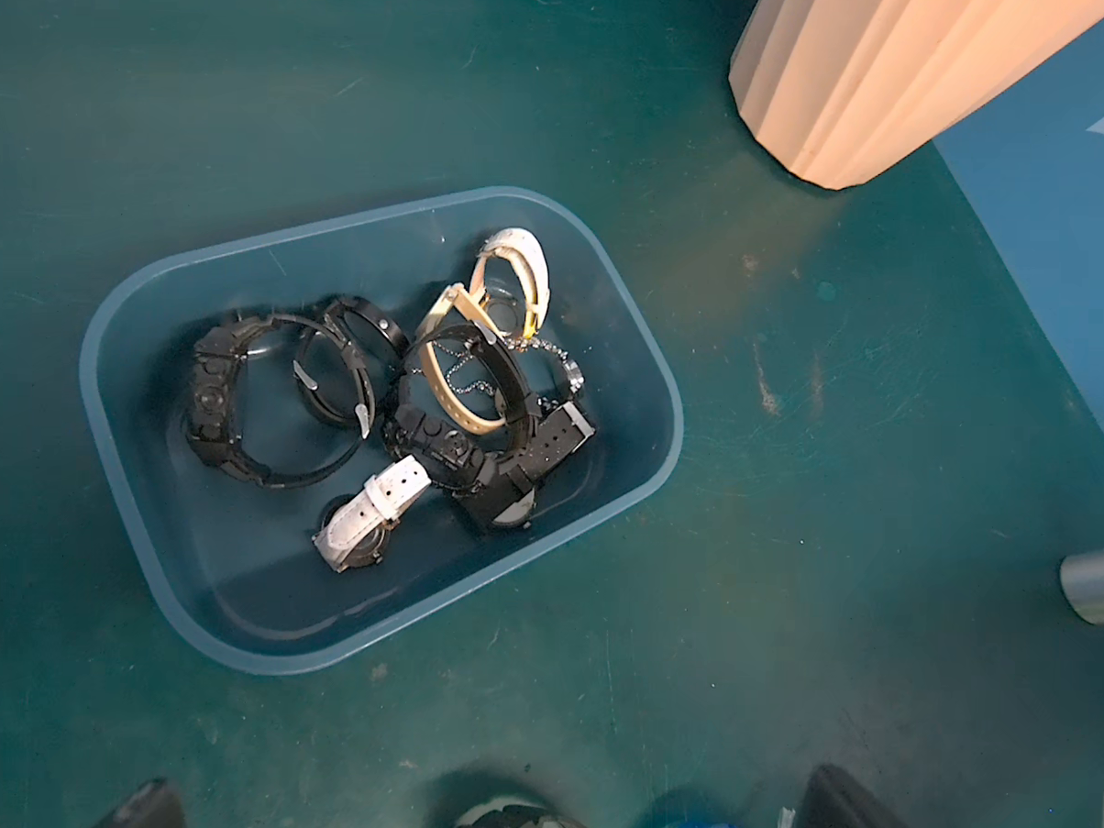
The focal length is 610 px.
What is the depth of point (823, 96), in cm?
43.5
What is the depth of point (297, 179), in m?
0.341
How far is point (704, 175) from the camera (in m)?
0.454
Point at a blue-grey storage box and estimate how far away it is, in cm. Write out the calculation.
Pixel: (241, 582)
Endpoints: (124, 522), (618, 276)
Apparent size = √((618 - 124)² + (522 - 276)²) = 552 px
True size ≈ 23.8 cm
Distance = focal length × true size / apparent size = 610 × 23.8 / 552 = 26.3 cm
